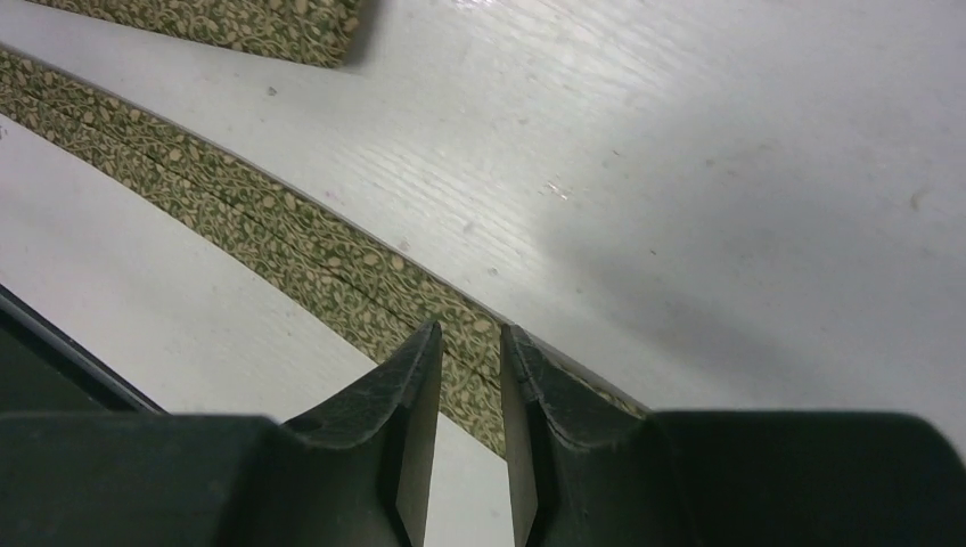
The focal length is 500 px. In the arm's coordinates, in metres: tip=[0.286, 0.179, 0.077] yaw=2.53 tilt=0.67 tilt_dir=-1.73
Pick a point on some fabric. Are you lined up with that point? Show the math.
Fabric: pixel (296, 31)
Spot straight below the gripper: (524, 273)
Gap right in the picture ~ -0.102 m
Gap up in the picture ~ 0.100 m
Picture right, in the arm's axes = (cos(yaw), sin(yaw)) = (cos(2.53), sin(2.53)) = (-0.819, 0.574)
Picture up, in the arm's axes = (-sin(yaw), cos(yaw)) = (-0.574, -0.819)
Move = gap right * picture right + gap up * picture up = -0.102 * (-0.819, 0.574) + 0.100 * (-0.574, -0.819) = (0.026, -0.140) m
Target = tip + move = (0.286, 0.179) + (0.026, -0.140) = (0.312, 0.039) m
Length of the move = sqrt(0.026**2 + (-0.140)**2) = 0.142 m
Lined up (within 0.02 m)? 0.142 >= 0.02, so no
